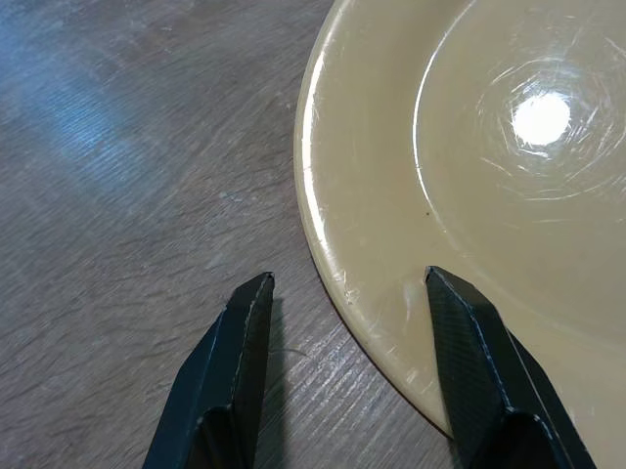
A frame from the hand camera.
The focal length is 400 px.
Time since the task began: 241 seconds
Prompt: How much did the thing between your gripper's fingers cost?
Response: Can't tell from the photo.

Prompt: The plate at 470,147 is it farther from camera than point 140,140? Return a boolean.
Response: false

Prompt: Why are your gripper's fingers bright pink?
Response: They aren't pink; they're black.

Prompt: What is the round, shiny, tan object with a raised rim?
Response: A plate.

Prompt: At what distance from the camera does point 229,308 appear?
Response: Close to 86 millimeters.

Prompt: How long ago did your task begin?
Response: Your task began 241 seconds ago.

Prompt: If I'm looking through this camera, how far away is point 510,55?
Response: Roughly 128 millimeters.

